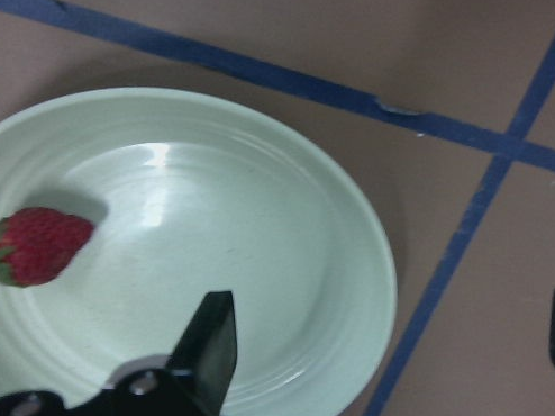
In the gripper's forward direction, the gap from the tips to the plate at <206, 196> measures 6.6 cm.
Measured left/right from the fingertips, the plate at <206, 196> sits 7.6 cm to the left.
Looking through the wrist camera, the vertical separation between the gripper's forward line and the plate at <206, 196> is 1.5 cm up.
